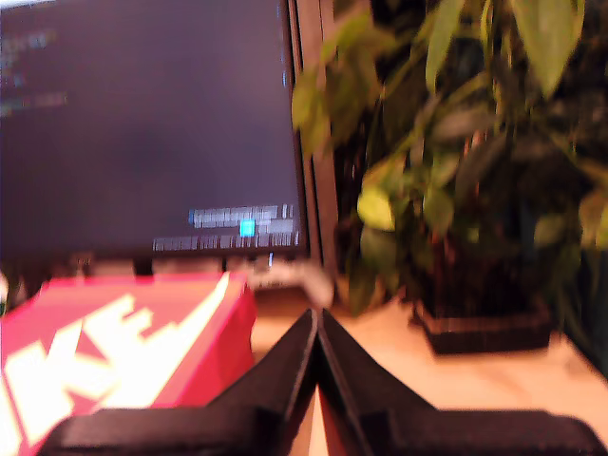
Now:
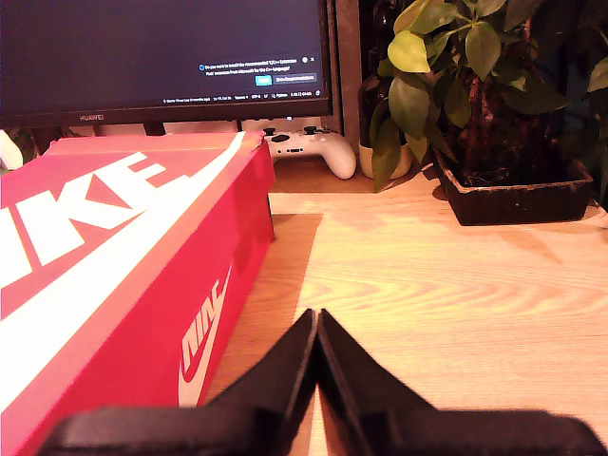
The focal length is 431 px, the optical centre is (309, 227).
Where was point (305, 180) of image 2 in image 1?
[286, 309]
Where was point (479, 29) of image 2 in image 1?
[433, 196]
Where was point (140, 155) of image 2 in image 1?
[128, 297]
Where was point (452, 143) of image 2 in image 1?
[421, 279]
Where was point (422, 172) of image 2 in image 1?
[396, 303]
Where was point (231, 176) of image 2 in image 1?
[216, 326]
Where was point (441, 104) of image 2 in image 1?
[407, 249]
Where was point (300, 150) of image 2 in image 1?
[280, 283]
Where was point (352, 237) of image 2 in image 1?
hidden
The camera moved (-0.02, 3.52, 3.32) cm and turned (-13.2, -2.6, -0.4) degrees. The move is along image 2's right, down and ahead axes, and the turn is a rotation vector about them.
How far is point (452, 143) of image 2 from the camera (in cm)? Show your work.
Same point in image 1: (421, 279)
Lens distortion: small
With the camera's turn undone = (421, 279) rotated by (13.2, 2.6, 0.4) degrees = (442, 180)
Shift in y = 180 - 143 = 37 px
Pixels from centre = 180 - 227 = -47 px
Depth = (focal length × move down - pixels from centre × move ahead) / shift = (431 × 3.52 - (-47) × 3.32) / 37 = (1517.12 - (-156.04)) / 37 = 1673.16 / 37 = 45.2 cm
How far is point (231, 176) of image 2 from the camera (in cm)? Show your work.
Same point in image 1: (216, 326)
Lens distortion: small
With the camera's turn undone = (216, 326) rotated by (13.2, 2.6, 0.4) degrees = (238, 224)
Shift in y = 224 - 176 = 48 px
Pixels from centre = 224 - 227 = -3 px
Depth = (focal length × move down - pixels from centre × move ahead) / shift = (431 × 3.52 - (-3) × 3.32) / 48 = (1517.12 - (-9.96)) / 48 = 1527.08 / 48 = 31.8 cm
